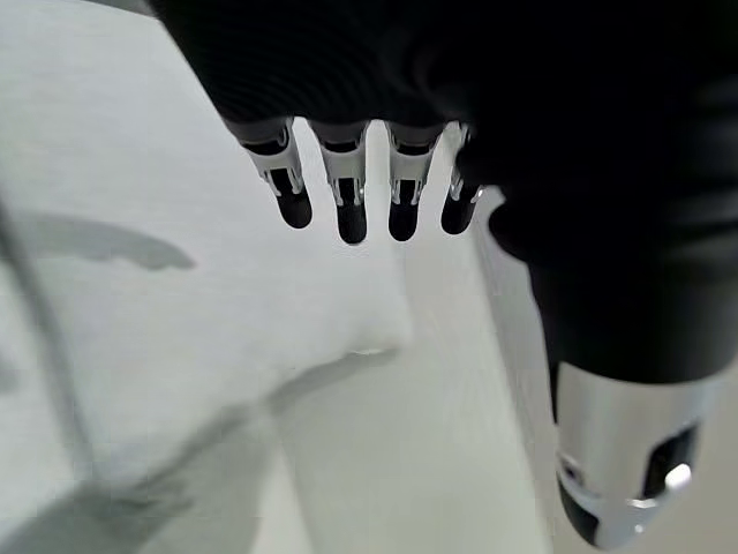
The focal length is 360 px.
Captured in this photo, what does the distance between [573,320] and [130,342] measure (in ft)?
0.93

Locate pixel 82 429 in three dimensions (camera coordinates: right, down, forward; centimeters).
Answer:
(-18.9, 8.5, 23.1)

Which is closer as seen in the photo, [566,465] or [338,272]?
[566,465]

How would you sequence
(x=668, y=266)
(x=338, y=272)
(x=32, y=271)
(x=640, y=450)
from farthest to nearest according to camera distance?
1. (x=338, y=272)
2. (x=32, y=271)
3. (x=640, y=450)
4. (x=668, y=266)

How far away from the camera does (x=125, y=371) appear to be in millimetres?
250

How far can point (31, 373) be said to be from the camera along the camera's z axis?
217 millimetres

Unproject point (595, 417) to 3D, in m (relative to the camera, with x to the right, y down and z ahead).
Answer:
(0.046, 0.025, 0.076)

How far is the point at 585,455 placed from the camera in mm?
86

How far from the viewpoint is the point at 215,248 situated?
0.990 ft

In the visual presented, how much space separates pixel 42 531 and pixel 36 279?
0.495 ft

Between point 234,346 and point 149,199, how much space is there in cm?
13.1

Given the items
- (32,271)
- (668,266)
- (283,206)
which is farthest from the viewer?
(32,271)

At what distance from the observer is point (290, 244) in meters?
0.36

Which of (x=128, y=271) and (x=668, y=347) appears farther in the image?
(x=128, y=271)

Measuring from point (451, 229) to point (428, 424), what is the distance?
39.3cm

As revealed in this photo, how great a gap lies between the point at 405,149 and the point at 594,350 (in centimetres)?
9.7

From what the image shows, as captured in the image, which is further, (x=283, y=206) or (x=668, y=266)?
(x=283, y=206)

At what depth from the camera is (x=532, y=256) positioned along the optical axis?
0.216ft

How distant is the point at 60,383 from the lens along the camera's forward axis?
0.23 m

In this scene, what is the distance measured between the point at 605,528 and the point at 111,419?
281 millimetres

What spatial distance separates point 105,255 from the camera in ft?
0.82

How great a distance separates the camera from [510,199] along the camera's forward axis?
2.52 inches

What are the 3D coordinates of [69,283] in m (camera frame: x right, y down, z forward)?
(-0.199, -0.009, 0.234)
